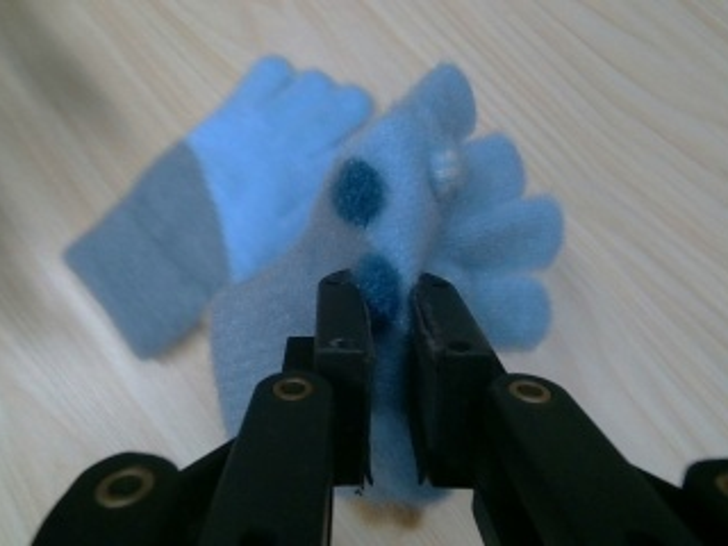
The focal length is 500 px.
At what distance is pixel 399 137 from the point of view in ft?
0.353

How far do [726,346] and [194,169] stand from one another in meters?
0.221

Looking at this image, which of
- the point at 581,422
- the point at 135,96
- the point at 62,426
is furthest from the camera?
the point at 135,96

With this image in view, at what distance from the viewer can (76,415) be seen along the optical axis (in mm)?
181

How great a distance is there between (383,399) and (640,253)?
0.162 metres

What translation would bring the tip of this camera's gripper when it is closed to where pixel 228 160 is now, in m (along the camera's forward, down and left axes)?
(0.081, -0.051, 0.055)

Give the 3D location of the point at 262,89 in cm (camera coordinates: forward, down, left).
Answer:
(20.6, -7.7, 4.3)

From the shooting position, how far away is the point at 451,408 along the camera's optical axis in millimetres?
73

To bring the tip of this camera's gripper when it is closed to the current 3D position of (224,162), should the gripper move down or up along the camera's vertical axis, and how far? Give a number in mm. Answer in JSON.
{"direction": "up", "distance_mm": 50}

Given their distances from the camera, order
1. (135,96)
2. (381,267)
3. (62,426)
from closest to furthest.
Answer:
(381,267), (62,426), (135,96)

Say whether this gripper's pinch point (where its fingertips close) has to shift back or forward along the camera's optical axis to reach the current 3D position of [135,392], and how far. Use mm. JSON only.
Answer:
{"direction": "forward", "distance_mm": 72}

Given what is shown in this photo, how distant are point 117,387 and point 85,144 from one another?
0.107m

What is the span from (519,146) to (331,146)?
0.081 meters

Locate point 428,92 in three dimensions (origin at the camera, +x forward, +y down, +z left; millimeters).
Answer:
(124, -45, -16)

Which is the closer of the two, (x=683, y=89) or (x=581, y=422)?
(x=581, y=422)

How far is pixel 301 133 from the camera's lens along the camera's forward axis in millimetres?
200

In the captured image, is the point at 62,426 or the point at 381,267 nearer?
the point at 381,267

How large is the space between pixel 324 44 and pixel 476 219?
0.145 metres

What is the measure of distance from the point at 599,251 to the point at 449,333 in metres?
0.154

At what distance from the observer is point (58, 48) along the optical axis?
21.8 centimetres

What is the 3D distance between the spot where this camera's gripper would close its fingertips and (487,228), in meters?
0.034

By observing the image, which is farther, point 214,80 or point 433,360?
point 214,80

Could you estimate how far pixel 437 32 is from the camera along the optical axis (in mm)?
228

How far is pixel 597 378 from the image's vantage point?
7.68 inches

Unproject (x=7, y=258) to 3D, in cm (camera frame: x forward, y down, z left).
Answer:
(19.4, -0.6, 14.7)

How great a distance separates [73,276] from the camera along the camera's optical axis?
194 millimetres

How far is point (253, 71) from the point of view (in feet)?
0.695
